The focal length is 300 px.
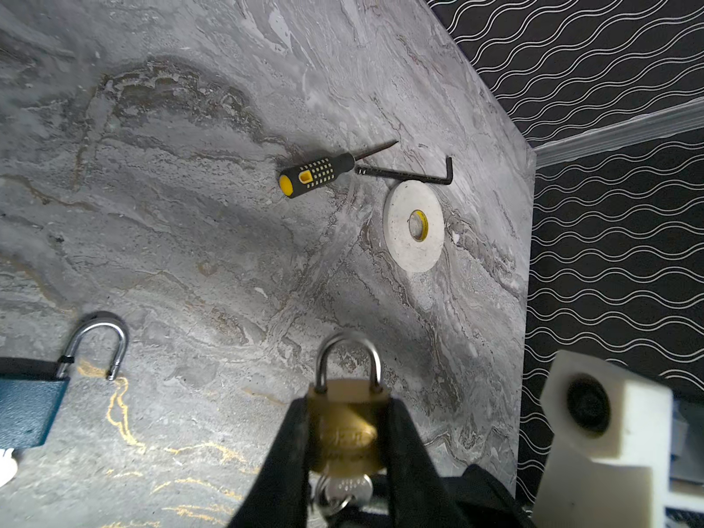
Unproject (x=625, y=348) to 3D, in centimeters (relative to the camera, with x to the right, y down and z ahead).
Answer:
(49.1, 14.0, 54.3)

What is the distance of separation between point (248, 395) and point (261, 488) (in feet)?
0.731

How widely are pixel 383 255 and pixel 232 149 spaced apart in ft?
0.667

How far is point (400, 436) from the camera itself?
7.7 cm

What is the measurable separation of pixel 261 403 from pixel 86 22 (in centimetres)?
30.0

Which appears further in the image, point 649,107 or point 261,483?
point 649,107

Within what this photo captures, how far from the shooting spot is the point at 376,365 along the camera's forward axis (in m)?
0.099

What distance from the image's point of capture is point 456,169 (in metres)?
0.483

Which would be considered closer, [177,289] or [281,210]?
[177,289]

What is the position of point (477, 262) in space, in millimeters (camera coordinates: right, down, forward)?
(219, -4, 518)

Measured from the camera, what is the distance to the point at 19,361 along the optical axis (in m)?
0.177

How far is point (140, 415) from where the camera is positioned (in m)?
0.215

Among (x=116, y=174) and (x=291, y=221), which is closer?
(x=116, y=174)

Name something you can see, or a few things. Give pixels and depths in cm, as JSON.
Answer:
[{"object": "screwdriver", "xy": [317, 174], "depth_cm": 27.9}, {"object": "tape roll", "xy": [412, 226], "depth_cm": 40.4}, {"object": "brass padlock", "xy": [349, 439], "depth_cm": 8.1}, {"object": "hex key", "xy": [406, 176], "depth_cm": 39.5}, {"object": "blue padlock", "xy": [8, 412], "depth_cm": 16.6}]

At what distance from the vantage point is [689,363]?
0.480m

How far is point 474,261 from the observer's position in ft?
1.683

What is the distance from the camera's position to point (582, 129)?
655 mm

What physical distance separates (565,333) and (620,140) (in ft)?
1.336
